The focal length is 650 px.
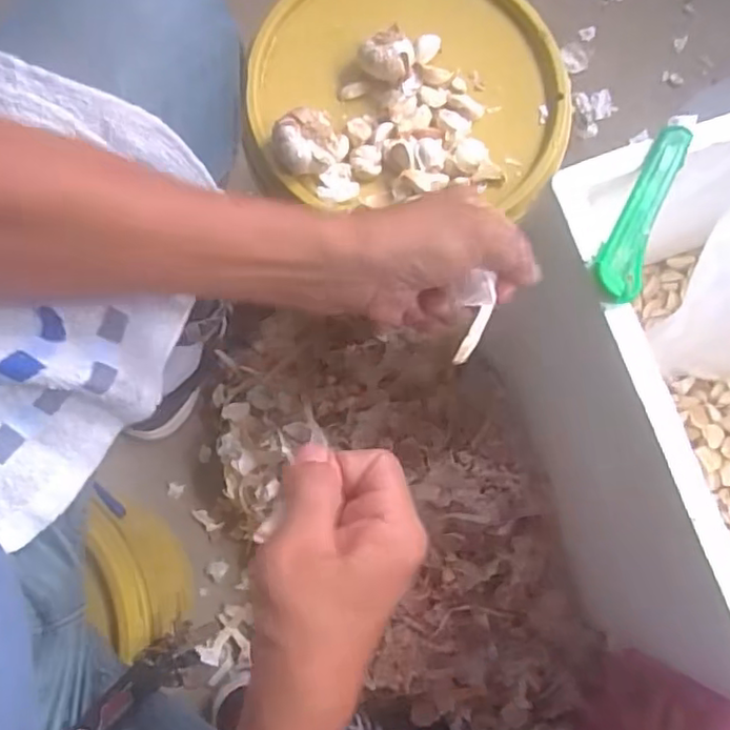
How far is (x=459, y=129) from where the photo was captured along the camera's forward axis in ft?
1.838

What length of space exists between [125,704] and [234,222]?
29.2 centimetres

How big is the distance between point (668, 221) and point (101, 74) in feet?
1.719

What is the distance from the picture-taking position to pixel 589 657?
0.760 metres

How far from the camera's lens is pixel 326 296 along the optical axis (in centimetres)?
37.6

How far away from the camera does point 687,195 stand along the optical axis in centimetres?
57.2

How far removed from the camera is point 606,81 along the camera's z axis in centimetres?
93.6

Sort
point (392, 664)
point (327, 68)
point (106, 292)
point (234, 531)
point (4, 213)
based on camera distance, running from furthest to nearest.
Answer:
point (234, 531), point (392, 664), point (327, 68), point (106, 292), point (4, 213)

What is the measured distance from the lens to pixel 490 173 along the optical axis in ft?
1.807

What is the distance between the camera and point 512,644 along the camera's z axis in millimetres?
698

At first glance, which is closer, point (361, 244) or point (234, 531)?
point (361, 244)

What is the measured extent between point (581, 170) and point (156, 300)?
30.5cm

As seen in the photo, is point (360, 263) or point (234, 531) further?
point (234, 531)

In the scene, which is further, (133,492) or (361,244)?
(133,492)

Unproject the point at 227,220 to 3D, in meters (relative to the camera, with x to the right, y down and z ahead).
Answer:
(-0.072, -0.076, 0.342)

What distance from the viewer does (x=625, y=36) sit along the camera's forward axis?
938 mm

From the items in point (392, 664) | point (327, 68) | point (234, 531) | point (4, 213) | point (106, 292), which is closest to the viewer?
point (4, 213)

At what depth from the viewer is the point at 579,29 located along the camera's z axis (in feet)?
3.069

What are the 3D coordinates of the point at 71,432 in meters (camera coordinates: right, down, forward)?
(-0.177, 0.041, 0.389)

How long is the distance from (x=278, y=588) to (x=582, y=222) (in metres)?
0.328

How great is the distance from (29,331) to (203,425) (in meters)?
0.451

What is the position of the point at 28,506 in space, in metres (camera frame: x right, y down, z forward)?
(-0.194, 0.082, 0.372)

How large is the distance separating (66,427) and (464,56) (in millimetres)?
460
